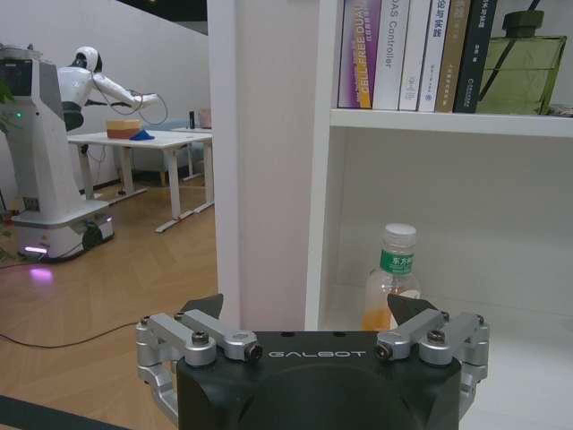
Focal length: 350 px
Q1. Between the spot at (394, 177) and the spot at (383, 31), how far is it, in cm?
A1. Roughly 27.9 centimetres in a straight line.

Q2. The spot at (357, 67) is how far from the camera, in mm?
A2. It's roughly 423 millimetres from the lens.

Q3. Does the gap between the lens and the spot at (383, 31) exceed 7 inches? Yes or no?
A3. yes

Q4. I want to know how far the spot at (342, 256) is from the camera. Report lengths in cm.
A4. Estimated at 70.1 centimetres.

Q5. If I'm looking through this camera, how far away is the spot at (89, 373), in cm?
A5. The camera is 145.5 centimetres from the spot at (89, 373).

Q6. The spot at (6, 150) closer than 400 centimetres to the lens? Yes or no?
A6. yes

